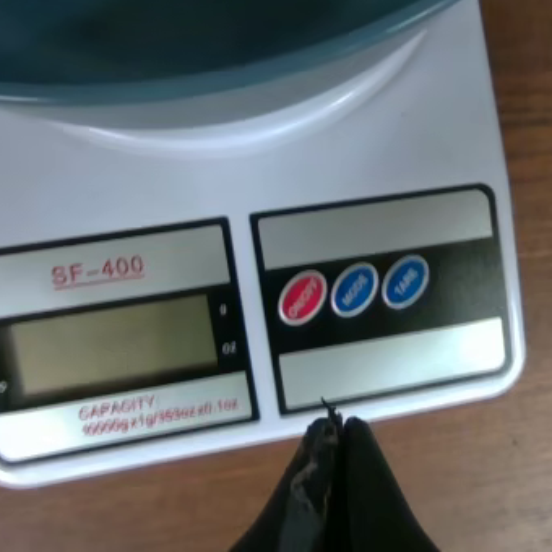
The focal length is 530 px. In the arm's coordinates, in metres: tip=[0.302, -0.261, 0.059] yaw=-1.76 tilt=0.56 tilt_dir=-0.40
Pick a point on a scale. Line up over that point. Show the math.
Scale: pixel (213, 278)
Going straight down, the gripper lands at: (321, 398)
Error right in the picture ≈ -0.030 m
Error up in the picture ≈ 0.033 m
Picture right, in the arm's axes = (cos(yaw), sin(yaw)) = (cos(-1.76), sin(-1.76)) = (-0.188, -0.982)
Picture up, in the arm's axes = (-sin(yaw), cos(yaw)) = (0.982, -0.188)
Move = error right * picture right + error up * picture up = -0.030 * (-0.188, -0.982) + 0.033 * (0.982, -0.188) = (0.038, 0.023) m
New position = tip + move = (0.302, -0.261) + (0.038, 0.023) = (0.340, -0.238) m
Length of the move = sqrt(0.038^2 + 0.023^2) = 0.044 m
Lined up before moving (within 0.02 m)? 0.044 >= 0.02, so no
